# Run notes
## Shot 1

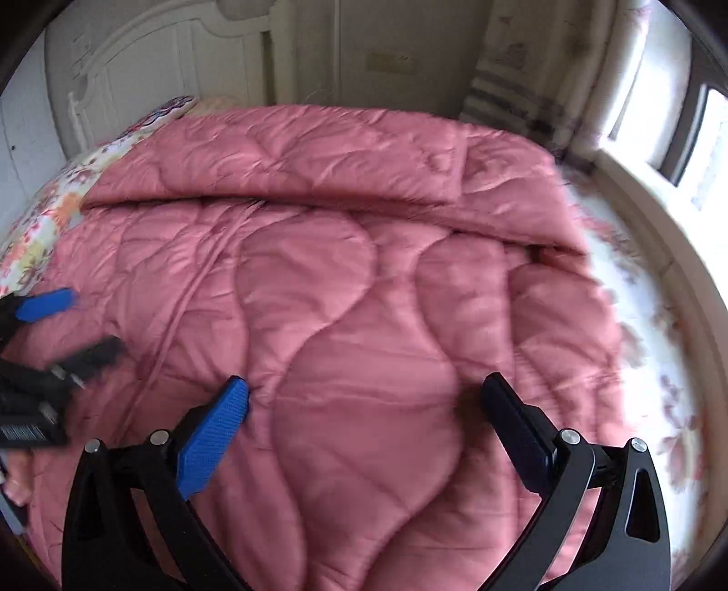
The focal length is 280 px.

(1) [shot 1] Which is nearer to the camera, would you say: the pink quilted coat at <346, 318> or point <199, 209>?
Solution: The pink quilted coat at <346, 318>
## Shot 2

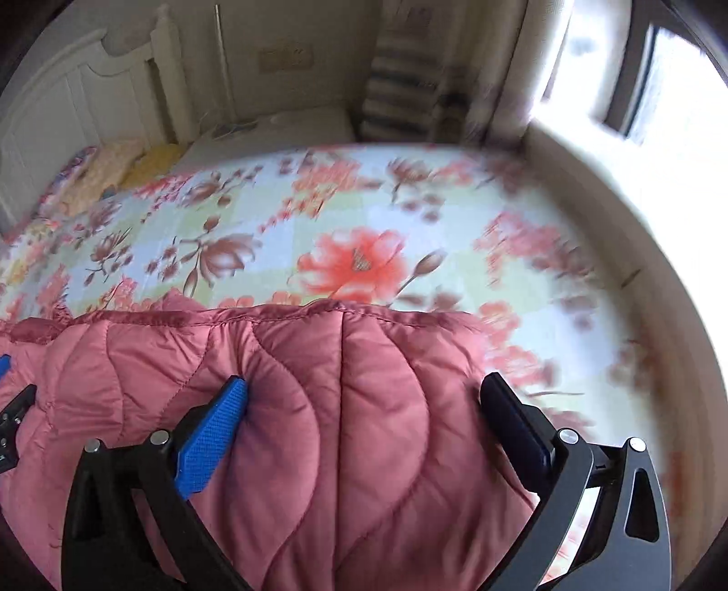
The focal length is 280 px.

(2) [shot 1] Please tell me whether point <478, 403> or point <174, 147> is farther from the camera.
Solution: Point <174, 147>
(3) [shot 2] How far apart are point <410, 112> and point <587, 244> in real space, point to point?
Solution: 549 mm
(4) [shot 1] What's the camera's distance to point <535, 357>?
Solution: 107 mm
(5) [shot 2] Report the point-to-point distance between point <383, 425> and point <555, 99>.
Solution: 671 mm
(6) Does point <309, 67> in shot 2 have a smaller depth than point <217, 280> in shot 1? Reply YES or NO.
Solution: NO
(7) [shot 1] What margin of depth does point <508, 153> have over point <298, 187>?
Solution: 37 mm
